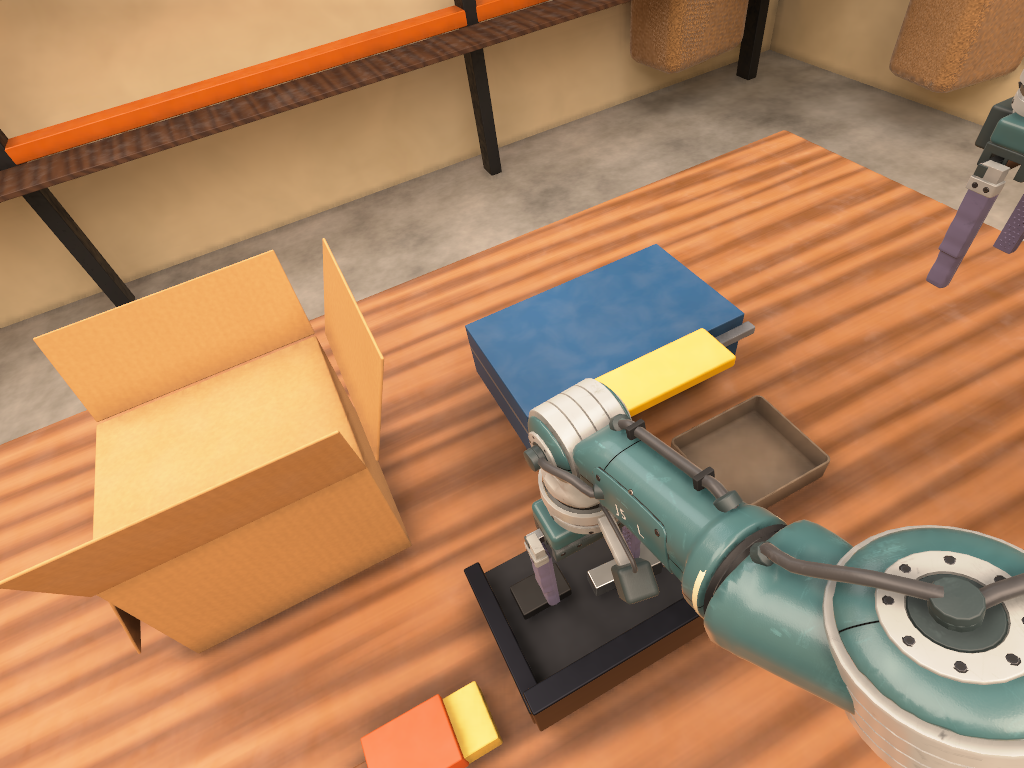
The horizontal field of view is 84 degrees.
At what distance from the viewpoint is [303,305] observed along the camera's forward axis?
236.8cm

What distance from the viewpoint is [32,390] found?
223.4cm

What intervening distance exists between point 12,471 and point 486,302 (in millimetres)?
770

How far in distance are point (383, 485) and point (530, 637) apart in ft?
0.794

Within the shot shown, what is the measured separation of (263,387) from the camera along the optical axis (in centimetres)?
65.4

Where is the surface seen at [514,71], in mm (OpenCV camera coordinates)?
(12, -1549, 2836)

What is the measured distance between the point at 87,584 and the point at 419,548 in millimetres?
326

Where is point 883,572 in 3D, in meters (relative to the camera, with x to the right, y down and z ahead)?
(0.140, 0.071, 0.216)

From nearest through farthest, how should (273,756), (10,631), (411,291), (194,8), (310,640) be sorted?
(273,756) → (310,640) → (10,631) → (411,291) → (194,8)

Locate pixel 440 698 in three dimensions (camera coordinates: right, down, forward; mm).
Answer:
(-68, 298, 542)

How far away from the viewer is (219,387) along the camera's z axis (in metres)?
0.663

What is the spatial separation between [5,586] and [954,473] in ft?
3.014

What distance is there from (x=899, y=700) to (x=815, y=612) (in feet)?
0.131

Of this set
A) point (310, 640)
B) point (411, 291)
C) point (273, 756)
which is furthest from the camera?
point (411, 291)

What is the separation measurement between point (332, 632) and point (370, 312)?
546mm

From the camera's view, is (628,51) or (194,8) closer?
(194,8)

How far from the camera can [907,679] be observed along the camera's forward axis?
0.628ft

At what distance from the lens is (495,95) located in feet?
9.420

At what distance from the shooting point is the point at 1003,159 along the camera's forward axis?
46.3cm

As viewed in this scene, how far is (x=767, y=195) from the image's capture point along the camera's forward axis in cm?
108.1

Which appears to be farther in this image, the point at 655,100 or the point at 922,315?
the point at 655,100

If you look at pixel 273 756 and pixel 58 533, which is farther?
pixel 58 533

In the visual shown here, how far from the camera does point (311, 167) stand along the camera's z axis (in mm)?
2699
